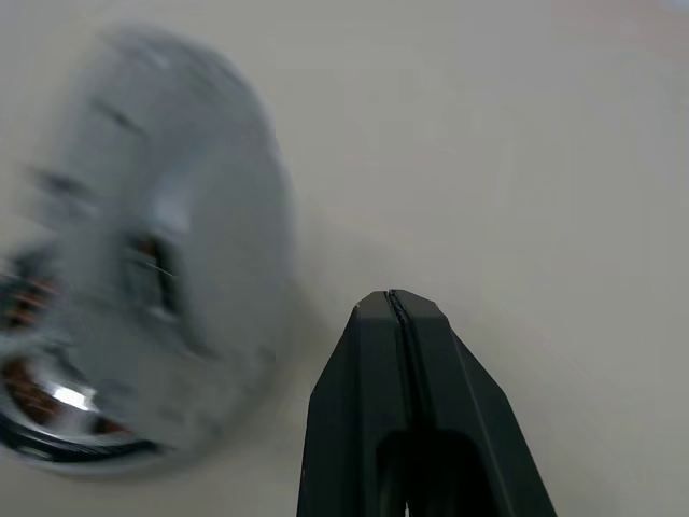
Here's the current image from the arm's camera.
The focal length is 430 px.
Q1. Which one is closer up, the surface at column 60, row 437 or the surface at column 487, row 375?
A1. I'd say the surface at column 487, row 375.

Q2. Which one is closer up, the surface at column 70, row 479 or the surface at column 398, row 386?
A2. I'd say the surface at column 398, row 386.

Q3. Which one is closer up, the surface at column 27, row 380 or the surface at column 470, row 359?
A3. I'd say the surface at column 470, row 359.

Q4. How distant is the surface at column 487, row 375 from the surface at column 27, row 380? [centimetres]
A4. Approximately 14.8 centimeters.

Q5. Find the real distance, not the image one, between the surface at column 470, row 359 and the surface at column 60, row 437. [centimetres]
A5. It's about 14.0 centimeters.

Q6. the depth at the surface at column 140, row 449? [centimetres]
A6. The camera is 14.0 centimeters from the surface at column 140, row 449.

